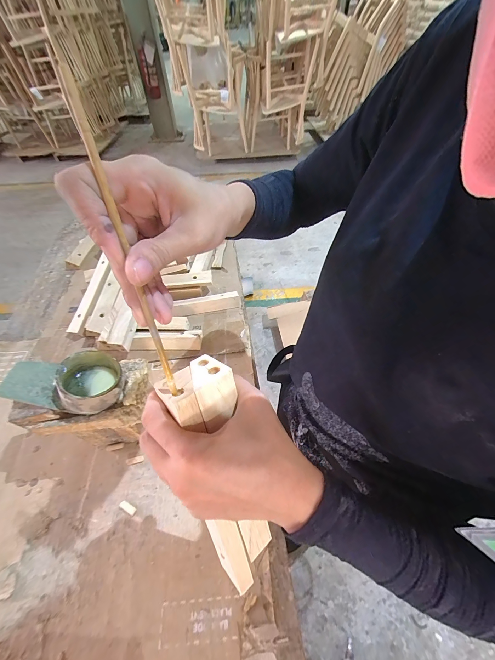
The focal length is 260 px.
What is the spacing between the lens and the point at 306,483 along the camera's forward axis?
181 millimetres

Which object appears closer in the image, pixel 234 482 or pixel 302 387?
pixel 234 482

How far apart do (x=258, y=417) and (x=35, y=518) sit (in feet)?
1.656

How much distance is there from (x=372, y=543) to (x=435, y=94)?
317mm

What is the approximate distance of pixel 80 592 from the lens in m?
0.383

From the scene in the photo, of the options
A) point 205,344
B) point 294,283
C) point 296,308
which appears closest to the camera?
point 205,344

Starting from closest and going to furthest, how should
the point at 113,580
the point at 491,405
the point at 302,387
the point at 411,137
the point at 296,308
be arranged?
the point at 491,405, the point at 411,137, the point at 302,387, the point at 113,580, the point at 296,308

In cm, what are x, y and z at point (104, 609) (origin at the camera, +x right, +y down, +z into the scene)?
(-20.5, 40.0, 37.1)

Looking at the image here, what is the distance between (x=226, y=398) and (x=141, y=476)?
15.03 inches

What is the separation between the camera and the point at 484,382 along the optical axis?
0.138 m

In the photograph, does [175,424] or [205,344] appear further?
[205,344]

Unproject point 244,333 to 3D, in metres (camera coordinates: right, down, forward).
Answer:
(-0.008, 0.009, 0.654)

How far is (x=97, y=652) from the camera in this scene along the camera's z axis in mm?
346

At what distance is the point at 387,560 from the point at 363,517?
0.039 m

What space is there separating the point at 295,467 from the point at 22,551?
20.43 inches

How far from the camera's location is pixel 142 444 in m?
0.197

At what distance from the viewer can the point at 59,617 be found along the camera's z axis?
1.205 ft

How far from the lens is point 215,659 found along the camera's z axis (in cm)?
34.0

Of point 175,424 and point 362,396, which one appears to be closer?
point 175,424

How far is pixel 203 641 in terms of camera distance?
35.0 centimetres

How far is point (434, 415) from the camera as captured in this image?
0.515ft

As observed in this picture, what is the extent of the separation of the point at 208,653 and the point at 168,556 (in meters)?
0.120

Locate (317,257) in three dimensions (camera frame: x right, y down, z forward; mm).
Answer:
(525, -546, 1955)
